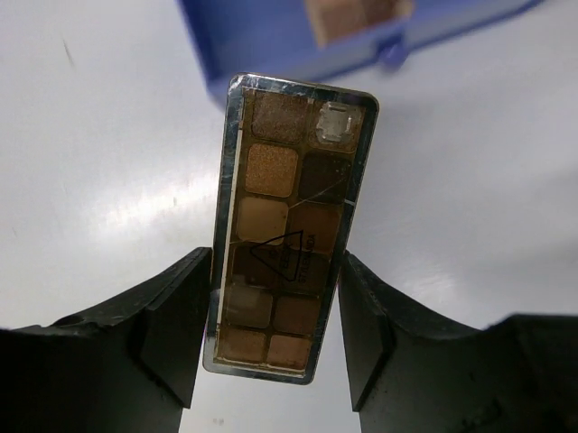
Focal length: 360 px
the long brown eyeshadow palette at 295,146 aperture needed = 2.0 in
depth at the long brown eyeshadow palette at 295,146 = 5.0 in
